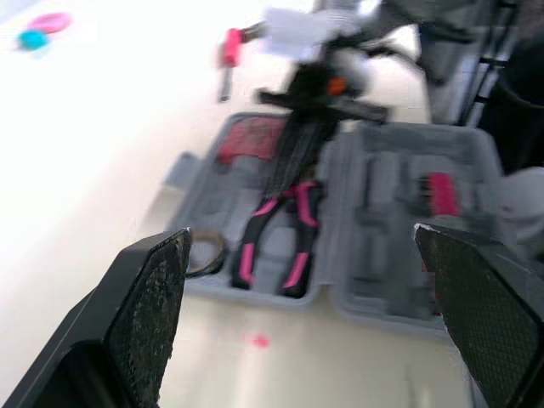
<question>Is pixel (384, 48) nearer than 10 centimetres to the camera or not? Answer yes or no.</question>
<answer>No</answer>
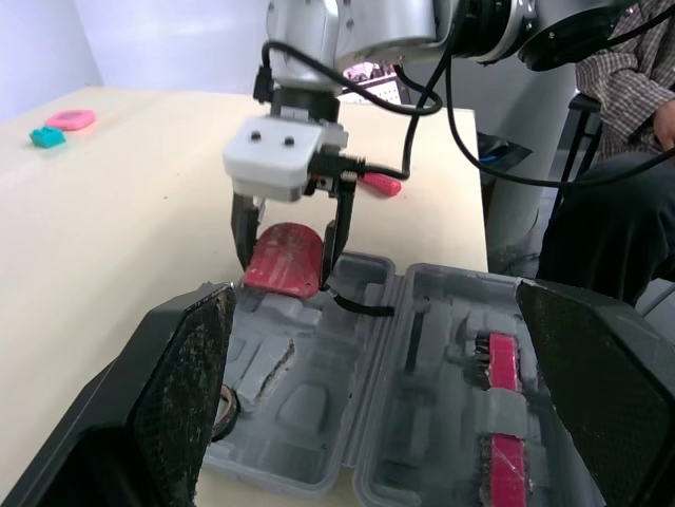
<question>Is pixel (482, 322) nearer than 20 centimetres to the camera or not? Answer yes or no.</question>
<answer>No</answer>
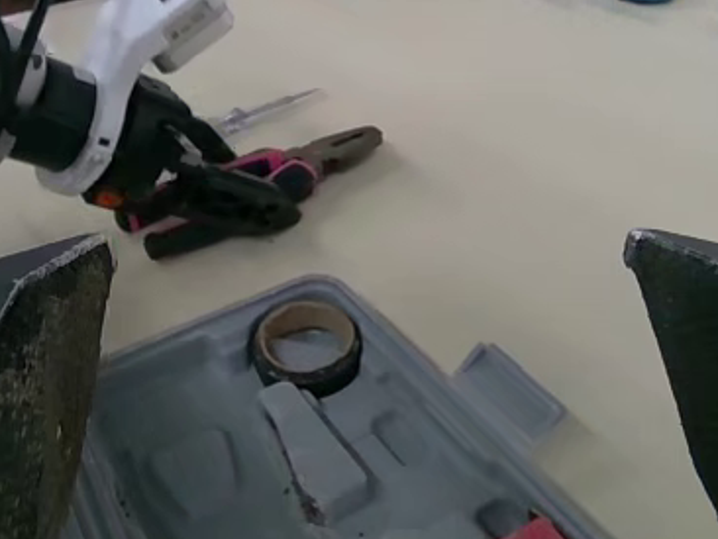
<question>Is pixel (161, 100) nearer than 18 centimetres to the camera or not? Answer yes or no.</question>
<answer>No</answer>
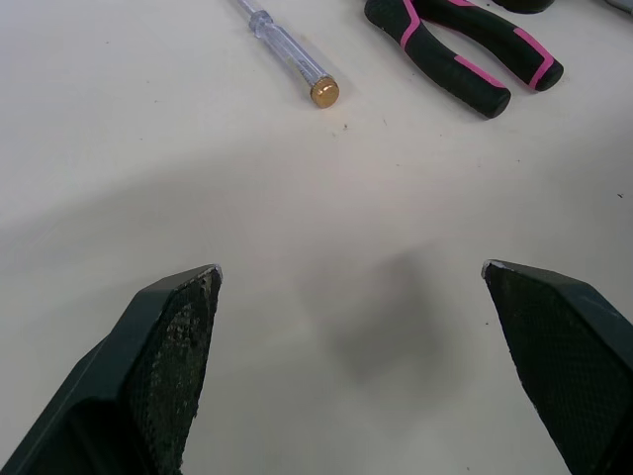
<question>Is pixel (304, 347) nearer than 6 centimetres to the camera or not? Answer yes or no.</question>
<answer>No</answer>
